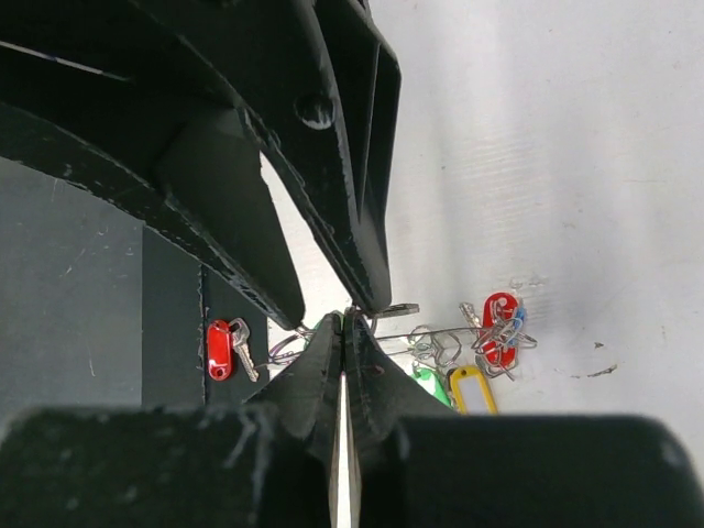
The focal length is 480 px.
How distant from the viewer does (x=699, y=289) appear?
27.8cm

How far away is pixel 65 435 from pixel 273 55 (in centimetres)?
7.0

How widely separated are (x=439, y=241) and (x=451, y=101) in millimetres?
105

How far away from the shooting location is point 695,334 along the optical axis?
10.84 inches

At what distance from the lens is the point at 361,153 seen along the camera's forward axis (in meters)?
0.14

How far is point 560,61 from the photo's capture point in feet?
1.07

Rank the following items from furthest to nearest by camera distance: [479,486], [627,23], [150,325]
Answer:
[150,325]
[627,23]
[479,486]

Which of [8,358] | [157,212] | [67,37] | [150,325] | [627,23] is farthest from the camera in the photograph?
[8,358]

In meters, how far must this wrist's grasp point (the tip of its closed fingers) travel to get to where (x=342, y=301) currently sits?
0.21

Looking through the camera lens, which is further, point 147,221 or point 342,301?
point 342,301

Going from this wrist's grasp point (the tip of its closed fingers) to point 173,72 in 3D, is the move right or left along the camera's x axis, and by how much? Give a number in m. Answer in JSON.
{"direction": "left", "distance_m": 0.033}

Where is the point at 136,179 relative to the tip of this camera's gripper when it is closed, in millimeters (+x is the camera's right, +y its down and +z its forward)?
(-46, -38, -43)

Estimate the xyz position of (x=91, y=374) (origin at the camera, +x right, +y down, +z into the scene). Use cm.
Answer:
(-23.9, 10.2, 43.1)

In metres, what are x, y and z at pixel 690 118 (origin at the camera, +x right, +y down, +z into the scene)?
(0.210, -0.090, 0.294)

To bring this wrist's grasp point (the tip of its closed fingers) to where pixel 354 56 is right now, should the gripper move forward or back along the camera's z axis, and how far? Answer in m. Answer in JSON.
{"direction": "back", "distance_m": 0.018}

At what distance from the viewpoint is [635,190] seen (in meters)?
0.30

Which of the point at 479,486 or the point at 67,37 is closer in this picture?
the point at 479,486

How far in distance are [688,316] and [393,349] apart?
0.592 ft

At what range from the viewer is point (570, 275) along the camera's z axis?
304 mm

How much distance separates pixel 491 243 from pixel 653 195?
0.10m

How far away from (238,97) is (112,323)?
40.4 centimetres

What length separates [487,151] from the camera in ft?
1.10

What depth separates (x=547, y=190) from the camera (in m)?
0.32

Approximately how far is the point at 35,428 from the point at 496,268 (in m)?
0.31

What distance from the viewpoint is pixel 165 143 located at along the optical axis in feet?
0.37

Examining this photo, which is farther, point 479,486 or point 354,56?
point 354,56

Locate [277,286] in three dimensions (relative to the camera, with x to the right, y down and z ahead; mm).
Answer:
(-24, 7, 156)
